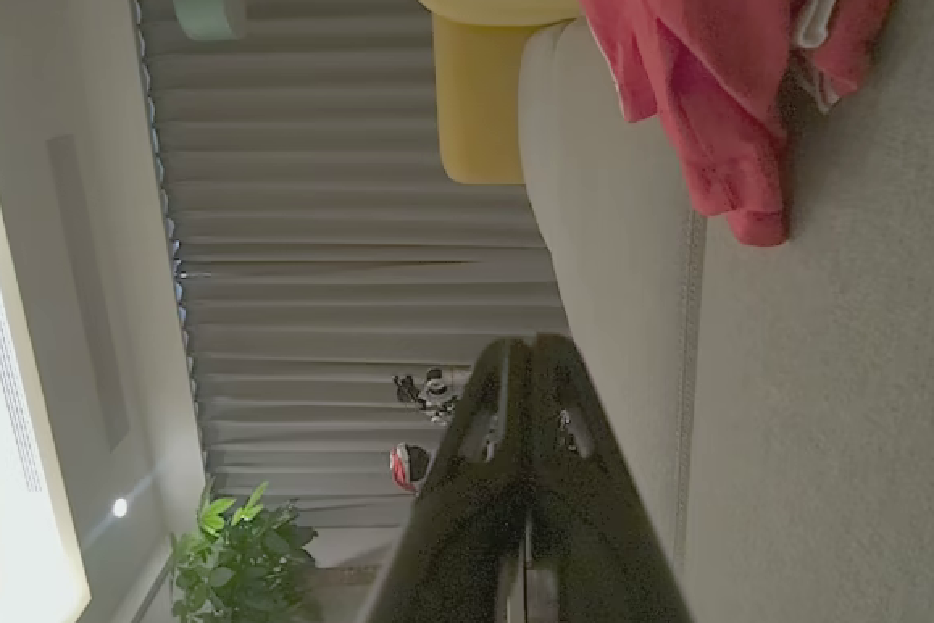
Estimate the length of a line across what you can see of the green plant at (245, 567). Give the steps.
Actual size: about 67.2 cm
Endpoints: (176, 621), (302, 525)
Size in the image = sqrt((302 - 176)^2 + (621 - 525)^2) = 158 px
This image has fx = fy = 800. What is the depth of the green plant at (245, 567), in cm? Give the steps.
Distance from the camera = focal length * actual size / size in the image = 800 * 67.2 / 158 = 340.3 cm
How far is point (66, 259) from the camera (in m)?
3.471
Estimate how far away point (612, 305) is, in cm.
83.2
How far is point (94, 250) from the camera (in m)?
3.692
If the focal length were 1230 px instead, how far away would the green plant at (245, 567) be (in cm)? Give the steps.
Distance from the camera = focal length * actual size / size in the image = 1230 * 67.2 / 158 = 523.1 cm
